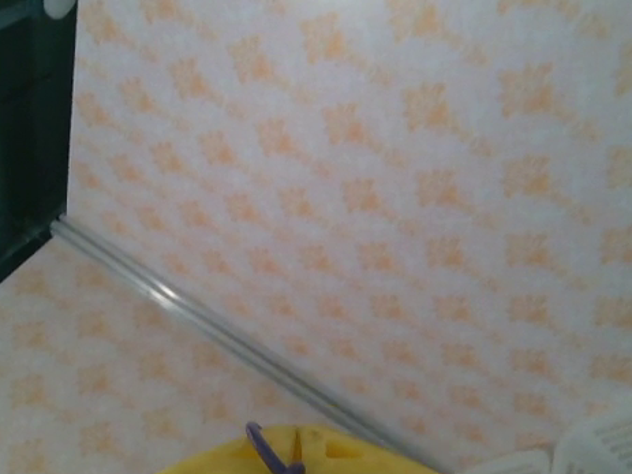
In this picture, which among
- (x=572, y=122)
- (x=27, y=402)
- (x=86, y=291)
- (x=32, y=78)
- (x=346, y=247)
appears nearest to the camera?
(x=572, y=122)

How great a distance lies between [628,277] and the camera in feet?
1.84

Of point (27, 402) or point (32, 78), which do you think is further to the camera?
point (32, 78)

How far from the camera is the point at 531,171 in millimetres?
530

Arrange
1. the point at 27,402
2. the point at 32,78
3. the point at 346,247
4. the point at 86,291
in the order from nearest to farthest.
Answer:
1. the point at 346,247
2. the point at 27,402
3. the point at 86,291
4. the point at 32,78

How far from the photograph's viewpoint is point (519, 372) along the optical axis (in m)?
0.72

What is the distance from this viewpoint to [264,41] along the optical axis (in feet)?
1.84

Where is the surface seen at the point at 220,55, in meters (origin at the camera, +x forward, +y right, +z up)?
(0.592, -0.106, 0.201)

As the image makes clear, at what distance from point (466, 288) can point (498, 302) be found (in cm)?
4.2

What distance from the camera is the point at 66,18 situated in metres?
2.94

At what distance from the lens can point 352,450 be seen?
80mm

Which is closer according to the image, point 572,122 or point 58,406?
point 572,122

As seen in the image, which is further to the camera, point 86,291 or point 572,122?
point 86,291

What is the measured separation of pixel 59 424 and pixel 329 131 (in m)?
0.58

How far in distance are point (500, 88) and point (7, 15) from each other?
9.166 ft

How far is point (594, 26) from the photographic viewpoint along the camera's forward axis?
1.410 feet

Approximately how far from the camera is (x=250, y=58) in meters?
0.58

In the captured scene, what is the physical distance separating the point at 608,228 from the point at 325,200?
1.019ft

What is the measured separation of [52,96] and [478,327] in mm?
3540

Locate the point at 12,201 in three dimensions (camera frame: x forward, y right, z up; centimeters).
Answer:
(357.4, -207.0, 24.3)

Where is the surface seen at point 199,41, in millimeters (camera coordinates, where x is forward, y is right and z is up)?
(593, -129, 217)

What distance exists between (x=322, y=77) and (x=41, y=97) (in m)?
3.44

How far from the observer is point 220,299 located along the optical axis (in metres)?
0.91
